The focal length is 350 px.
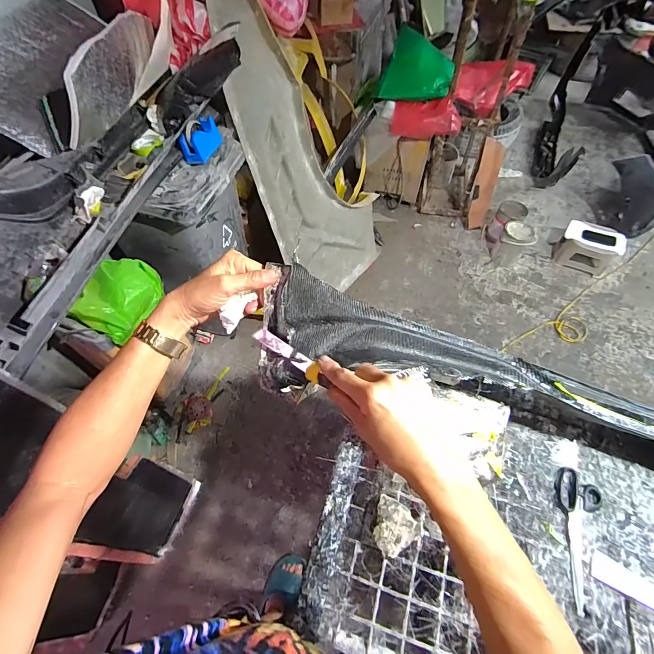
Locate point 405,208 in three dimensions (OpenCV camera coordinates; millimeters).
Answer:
(531, -797, 2372)

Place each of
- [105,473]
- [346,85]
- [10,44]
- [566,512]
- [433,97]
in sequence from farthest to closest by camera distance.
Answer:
[346,85] → [433,97] → [10,44] → [566,512] → [105,473]

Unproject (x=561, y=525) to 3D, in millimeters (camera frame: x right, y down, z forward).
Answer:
(462, 391, 694)

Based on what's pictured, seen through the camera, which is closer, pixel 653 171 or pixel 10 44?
pixel 10 44

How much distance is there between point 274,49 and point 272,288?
1.258 m

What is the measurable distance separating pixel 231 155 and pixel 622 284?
7.389 feet

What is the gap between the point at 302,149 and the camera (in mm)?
1466

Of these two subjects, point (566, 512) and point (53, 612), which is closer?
point (566, 512)

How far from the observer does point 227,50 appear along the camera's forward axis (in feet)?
3.380

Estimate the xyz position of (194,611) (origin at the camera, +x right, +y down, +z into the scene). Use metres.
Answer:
(-0.477, 1.022, 1.262)

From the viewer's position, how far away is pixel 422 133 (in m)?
1.932

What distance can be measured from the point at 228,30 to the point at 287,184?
1.713 ft

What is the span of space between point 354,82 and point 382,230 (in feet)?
2.822

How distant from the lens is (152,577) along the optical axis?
1315 mm

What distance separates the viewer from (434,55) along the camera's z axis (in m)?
1.741

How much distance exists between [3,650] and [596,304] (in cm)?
247.6

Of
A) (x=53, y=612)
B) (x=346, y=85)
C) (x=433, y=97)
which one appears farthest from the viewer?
(x=346, y=85)

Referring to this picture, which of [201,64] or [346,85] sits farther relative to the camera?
[346,85]

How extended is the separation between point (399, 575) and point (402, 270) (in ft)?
5.571

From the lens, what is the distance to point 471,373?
0.663 m

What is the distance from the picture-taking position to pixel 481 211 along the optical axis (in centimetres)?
219.6

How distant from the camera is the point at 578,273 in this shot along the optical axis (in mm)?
2071

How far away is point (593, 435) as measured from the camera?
79.8 cm
